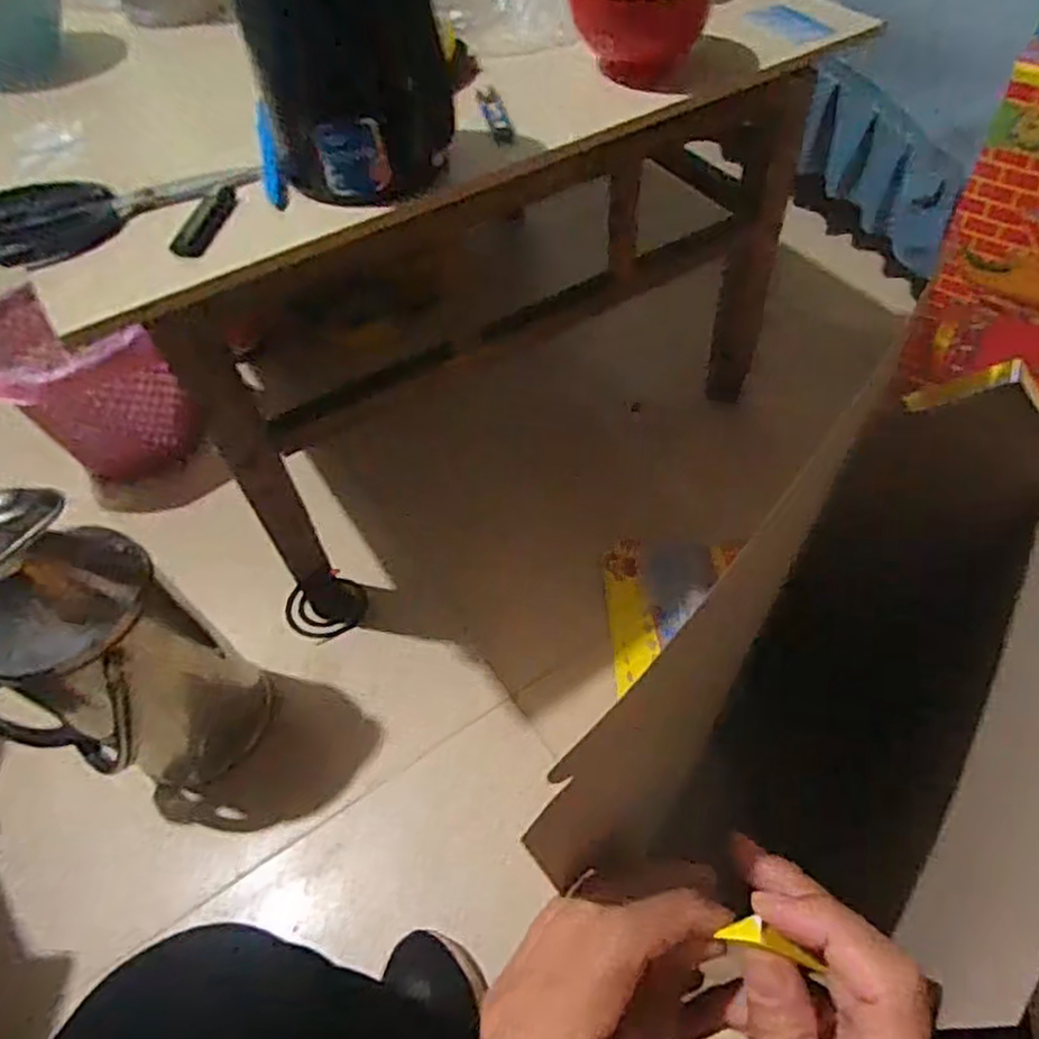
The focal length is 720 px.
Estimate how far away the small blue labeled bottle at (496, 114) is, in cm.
63.1
